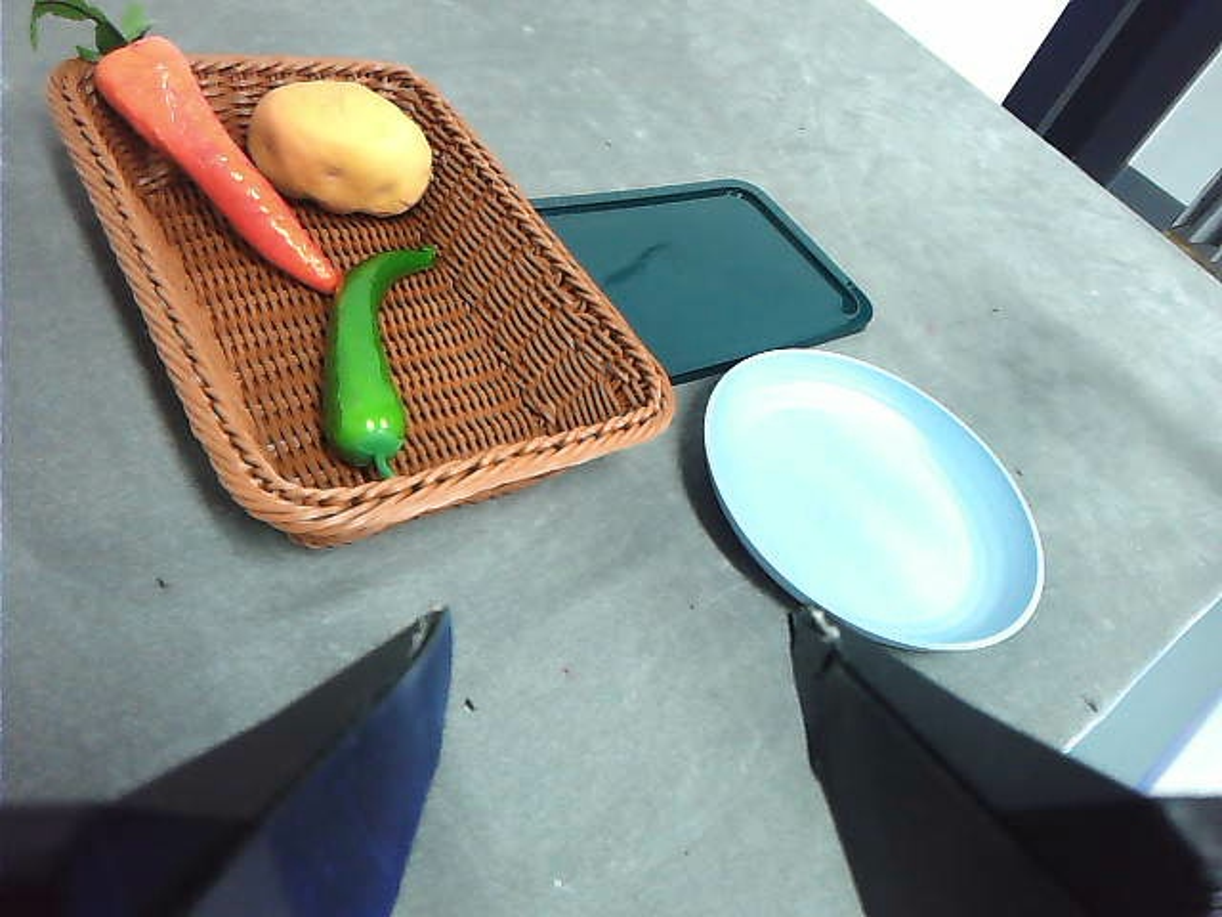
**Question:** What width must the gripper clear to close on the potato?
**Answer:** 6.5 cm

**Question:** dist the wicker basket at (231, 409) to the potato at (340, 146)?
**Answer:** 18.5 cm

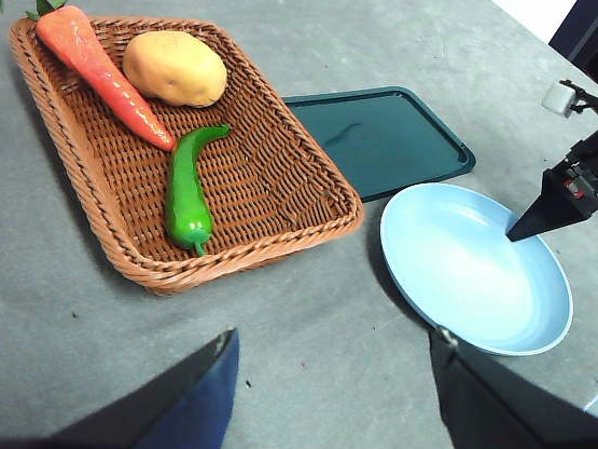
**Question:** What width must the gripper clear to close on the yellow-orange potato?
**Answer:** 6.4 cm

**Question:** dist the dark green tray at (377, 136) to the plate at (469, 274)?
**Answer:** 20.1 cm

